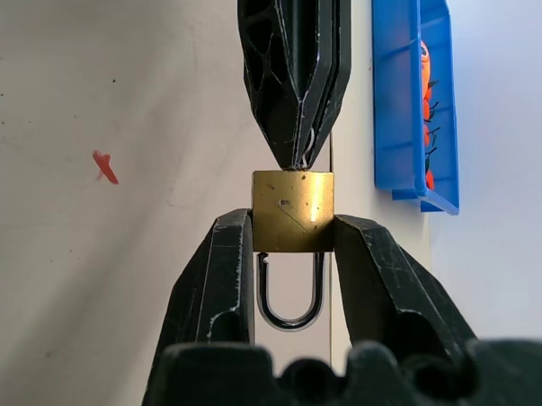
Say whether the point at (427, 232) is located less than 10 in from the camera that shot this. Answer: nope
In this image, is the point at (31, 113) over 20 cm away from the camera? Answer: nope
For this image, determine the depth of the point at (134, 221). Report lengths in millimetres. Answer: 162 mm
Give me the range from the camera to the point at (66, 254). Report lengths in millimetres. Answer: 135 mm
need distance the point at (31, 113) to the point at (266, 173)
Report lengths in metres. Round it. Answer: 0.10 m
